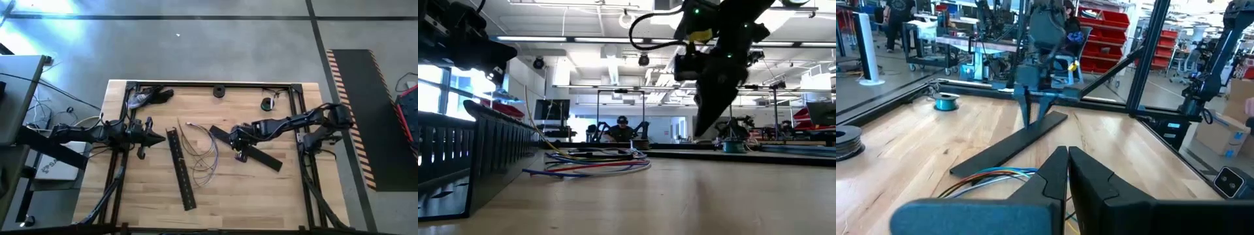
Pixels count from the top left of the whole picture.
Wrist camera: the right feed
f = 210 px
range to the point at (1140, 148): 54.2 cm
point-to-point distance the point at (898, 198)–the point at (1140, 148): 51.4 cm
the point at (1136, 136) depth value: 61.0 cm
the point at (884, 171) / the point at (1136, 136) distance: 59.1 cm
